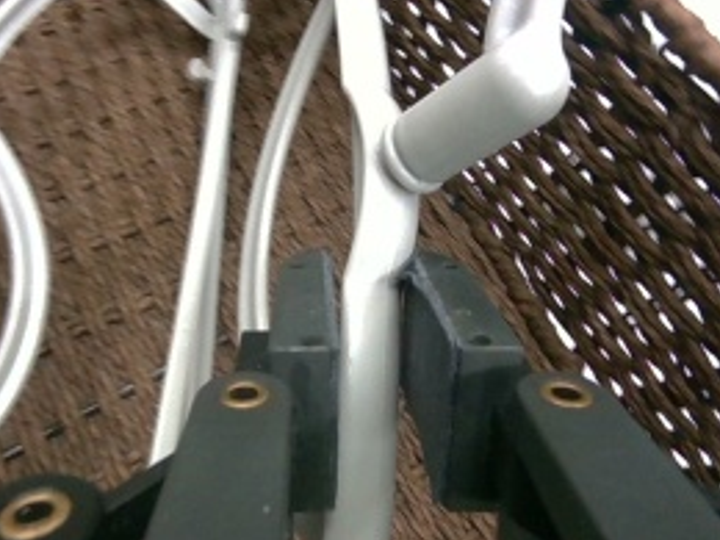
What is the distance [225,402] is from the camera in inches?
2.73

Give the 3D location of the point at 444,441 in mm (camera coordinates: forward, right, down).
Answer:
(80, 11, 23)

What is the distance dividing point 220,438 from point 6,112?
0.208m

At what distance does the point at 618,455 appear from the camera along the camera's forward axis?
0.063 meters

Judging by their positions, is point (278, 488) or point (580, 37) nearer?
point (278, 488)

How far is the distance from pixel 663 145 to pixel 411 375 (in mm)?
110

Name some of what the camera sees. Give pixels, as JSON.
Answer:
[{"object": "hanger", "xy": [375, 220]}]

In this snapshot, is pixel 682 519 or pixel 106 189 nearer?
pixel 682 519

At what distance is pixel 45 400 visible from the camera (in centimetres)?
18.3

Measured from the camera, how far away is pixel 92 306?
0.198m

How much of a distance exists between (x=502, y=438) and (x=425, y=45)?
18.2 cm

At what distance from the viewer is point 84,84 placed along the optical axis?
0.227m

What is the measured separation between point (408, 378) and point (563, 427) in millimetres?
32

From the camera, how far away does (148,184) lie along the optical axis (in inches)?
8.61

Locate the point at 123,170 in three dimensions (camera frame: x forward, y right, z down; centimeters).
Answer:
(21.8, -8.9, -3.7)

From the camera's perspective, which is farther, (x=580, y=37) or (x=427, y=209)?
(x=427, y=209)

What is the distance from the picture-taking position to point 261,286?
0.209m

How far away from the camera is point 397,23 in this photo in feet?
0.760
